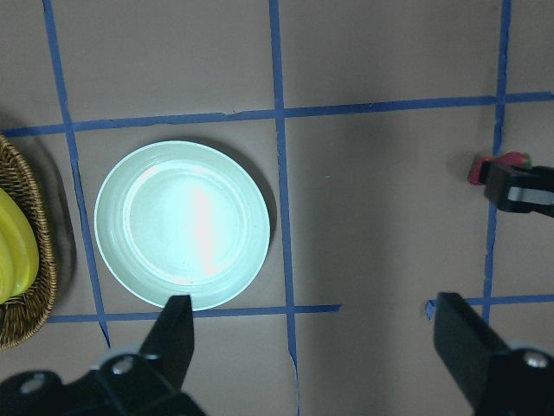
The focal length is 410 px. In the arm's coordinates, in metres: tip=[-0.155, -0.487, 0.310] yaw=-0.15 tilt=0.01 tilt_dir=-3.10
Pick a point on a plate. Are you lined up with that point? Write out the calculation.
Plate: pixel (182, 218)
Where the gripper would land: (302, 184)
Error right in the picture ≈ -0.140 m
Error up in the picture ≈ -0.037 m
Picture right, in the arm's axes = (cos(yaw), sin(yaw)) = (cos(-0.15), sin(-0.15)) = (0.989, -0.149)
Picture up, in the arm's axes = (-sin(yaw), cos(yaw)) = (0.149, 0.989)
Move = error right × picture right + error up × picture up = -0.140 × (0.989, -0.149) + (-0.037) × (0.149, 0.989) = (-0.144, -0.016) m
Target = tip + move = (-0.155, -0.487) + (-0.144, -0.016) = (-0.299, -0.503) m
Distance to move = √((-0.144)² + (-0.016)²) = 0.145 m
Lined up (within 0.02 m)? 0.145 ≥ 0.02, so no
